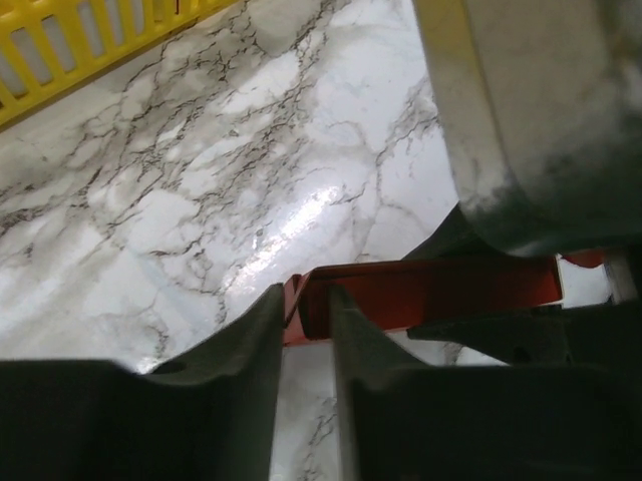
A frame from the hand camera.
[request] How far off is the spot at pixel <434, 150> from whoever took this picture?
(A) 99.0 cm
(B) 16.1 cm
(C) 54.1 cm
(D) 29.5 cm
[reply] (D)
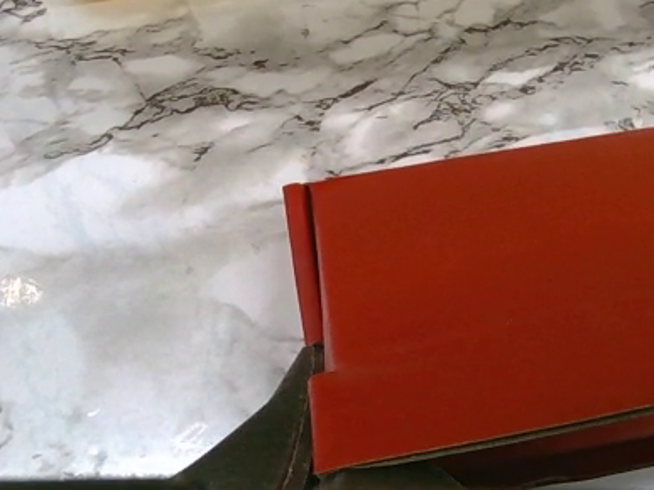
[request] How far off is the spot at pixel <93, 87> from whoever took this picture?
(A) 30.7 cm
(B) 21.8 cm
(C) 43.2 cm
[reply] (B)
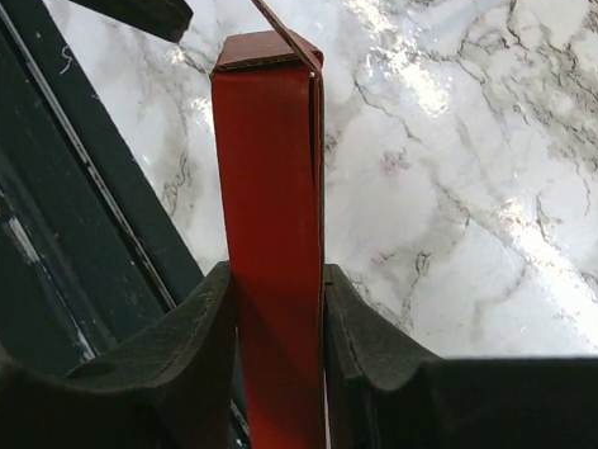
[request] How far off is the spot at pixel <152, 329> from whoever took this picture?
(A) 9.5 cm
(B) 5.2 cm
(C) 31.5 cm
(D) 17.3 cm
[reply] (A)
